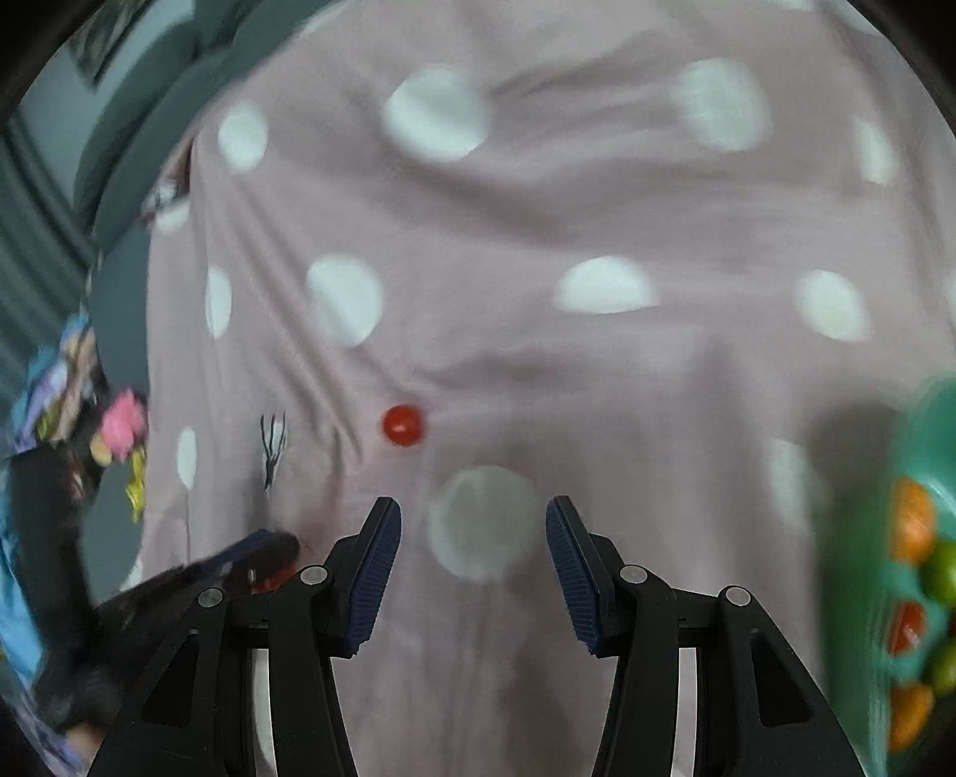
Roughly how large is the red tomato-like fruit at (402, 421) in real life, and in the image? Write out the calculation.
Real span ≈ 2.8 cm
Opposite edges: (402, 404), (402, 446)
Span in pixels = 446 - 404 = 42 px
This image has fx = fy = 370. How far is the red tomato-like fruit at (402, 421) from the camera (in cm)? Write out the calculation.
Depth = focal length × real span / span in pixels = 370 × 2.8 / 42 = 24.7 cm
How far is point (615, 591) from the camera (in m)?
0.074
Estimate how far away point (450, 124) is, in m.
0.182
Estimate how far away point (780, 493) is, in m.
0.115
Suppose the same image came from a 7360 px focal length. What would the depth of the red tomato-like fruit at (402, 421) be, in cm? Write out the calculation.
Depth = focal length × real span / span in pixels = 7360 × 2.8 / 42 = 490.7 cm
